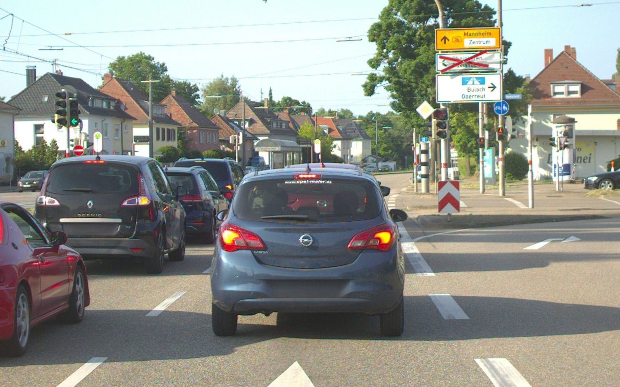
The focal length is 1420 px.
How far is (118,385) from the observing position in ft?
32.0

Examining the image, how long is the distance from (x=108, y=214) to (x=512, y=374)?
9.54 m

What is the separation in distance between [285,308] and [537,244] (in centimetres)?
1575

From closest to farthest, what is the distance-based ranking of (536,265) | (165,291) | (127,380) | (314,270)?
1. (127,380)
2. (314,270)
3. (165,291)
4. (536,265)

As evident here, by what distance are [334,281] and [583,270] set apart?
932cm

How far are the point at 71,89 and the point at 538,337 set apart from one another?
3320 centimetres

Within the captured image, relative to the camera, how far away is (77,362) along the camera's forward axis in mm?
10886

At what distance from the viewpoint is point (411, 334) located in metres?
12.4

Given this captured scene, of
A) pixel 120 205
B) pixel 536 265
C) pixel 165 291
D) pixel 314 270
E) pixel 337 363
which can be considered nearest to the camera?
pixel 337 363

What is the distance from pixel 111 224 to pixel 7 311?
832 cm

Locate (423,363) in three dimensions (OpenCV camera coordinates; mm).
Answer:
(874, 1300, 10887)

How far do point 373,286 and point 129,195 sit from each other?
7.79 metres

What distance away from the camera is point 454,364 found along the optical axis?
1084 cm

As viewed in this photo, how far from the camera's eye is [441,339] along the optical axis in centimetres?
1224

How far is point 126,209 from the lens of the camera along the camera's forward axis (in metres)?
18.9

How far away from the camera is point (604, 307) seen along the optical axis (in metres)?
15.3

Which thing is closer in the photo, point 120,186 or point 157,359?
point 157,359

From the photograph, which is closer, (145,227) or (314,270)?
(314,270)

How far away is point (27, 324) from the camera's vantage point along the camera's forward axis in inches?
427

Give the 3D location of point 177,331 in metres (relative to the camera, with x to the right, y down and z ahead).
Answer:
(-1.20, 1.25, 12.83)

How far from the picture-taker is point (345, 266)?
11.9 meters

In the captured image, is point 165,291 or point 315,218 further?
point 165,291

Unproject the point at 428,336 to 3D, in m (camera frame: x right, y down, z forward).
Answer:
(1.05, 1.27, 12.67)
